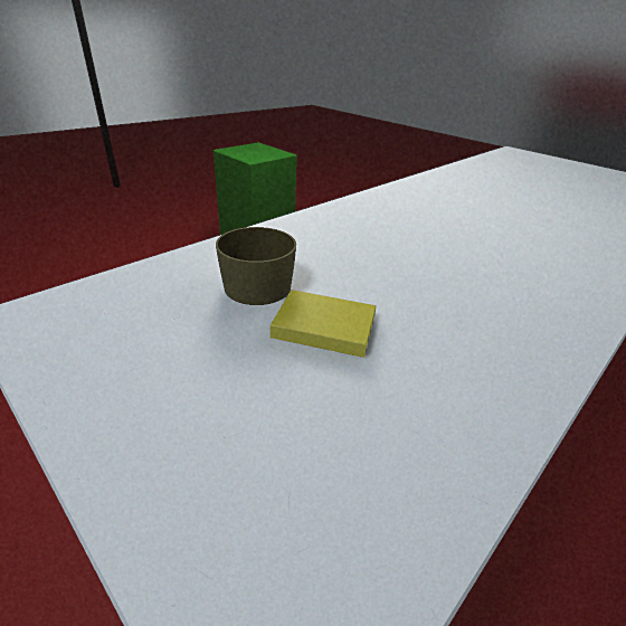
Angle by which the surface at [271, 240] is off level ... 85 degrees
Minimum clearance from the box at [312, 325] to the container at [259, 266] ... 1 cm
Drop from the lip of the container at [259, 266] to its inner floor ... 6 cm
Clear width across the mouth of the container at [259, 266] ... 9 cm
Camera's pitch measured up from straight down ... 55 degrees
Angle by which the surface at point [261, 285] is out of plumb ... 6 degrees
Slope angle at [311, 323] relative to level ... 0 degrees
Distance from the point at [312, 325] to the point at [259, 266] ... 9 cm
